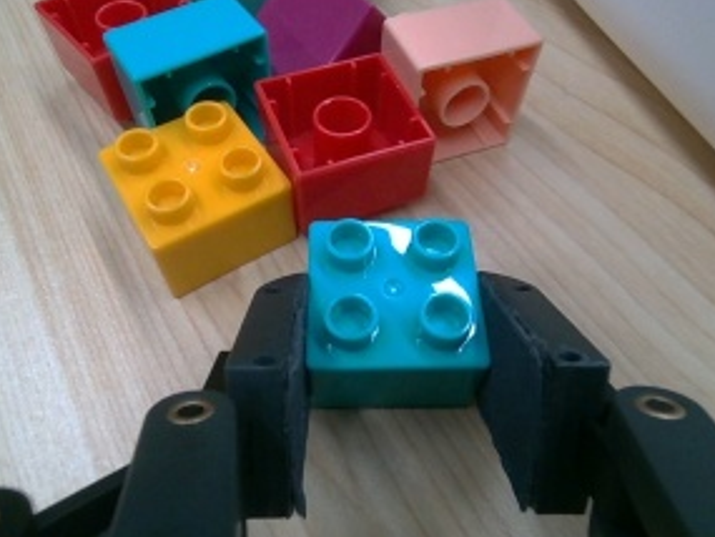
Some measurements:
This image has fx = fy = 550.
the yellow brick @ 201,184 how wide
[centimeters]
3.0 centimeters.

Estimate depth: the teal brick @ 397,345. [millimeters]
84 millimeters.

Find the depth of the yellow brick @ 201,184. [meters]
0.113 meters.

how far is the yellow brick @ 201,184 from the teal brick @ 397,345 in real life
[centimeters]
5.6 centimeters.

